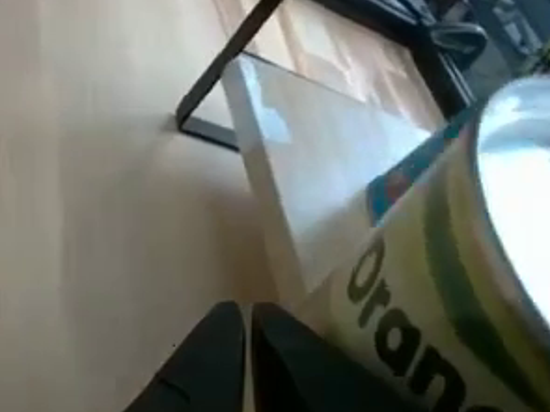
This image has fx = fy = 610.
Q: If I'm looking through this camera, how far away is point (427, 32) in centimeters?
A: 49.7 cm
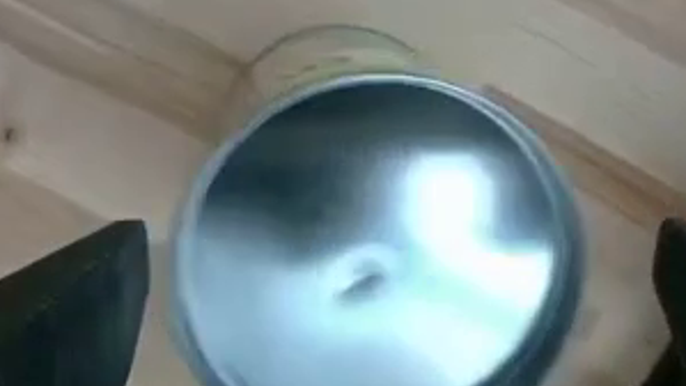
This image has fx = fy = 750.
Q: If I'm looking through this camera, how far away is point (24, 207) in centimeters?
A: 21.7 cm
